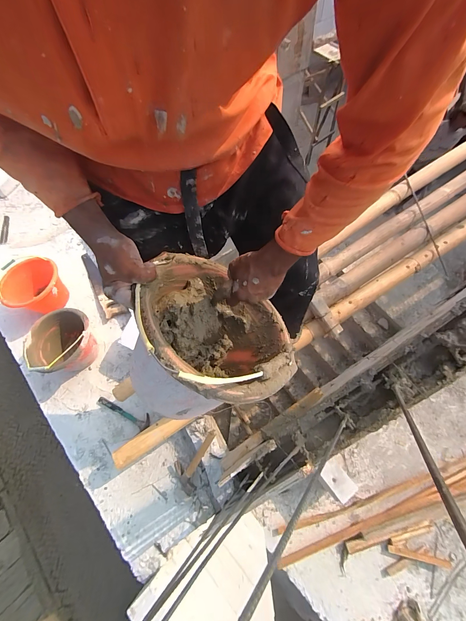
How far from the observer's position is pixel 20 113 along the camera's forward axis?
0.183 metres

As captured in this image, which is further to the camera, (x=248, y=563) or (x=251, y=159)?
(x=248, y=563)

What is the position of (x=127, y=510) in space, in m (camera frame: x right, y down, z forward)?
(-0.408, 0.769, 1.010)

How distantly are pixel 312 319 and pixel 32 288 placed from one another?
4.663 feet

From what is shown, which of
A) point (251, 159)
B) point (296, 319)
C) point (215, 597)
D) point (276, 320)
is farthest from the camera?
point (215, 597)

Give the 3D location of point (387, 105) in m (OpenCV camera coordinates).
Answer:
(0.125, -0.166, 0.213)

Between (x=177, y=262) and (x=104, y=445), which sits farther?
(x=104, y=445)

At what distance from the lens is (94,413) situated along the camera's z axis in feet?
3.799

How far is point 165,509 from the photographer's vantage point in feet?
3.296

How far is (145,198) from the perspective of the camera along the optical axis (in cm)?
41.1

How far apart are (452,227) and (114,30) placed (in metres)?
1.399

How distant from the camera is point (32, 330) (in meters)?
1.132

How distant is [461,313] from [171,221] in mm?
712

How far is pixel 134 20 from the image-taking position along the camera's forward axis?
0.483 feet

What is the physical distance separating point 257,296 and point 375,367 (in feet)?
1.582

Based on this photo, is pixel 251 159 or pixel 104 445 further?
pixel 104 445

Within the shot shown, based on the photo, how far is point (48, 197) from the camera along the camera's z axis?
313 mm

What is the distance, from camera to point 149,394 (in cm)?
41.9

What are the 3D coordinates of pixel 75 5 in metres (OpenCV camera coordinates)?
(-0.081, -0.156, 0.133)

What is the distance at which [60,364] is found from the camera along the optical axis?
1.065 metres

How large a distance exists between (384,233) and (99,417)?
4.832ft

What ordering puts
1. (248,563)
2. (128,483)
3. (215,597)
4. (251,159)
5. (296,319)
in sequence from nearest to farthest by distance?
1. (251,159)
2. (296,319)
3. (128,483)
4. (215,597)
5. (248,563)

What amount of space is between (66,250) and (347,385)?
65.77 inches
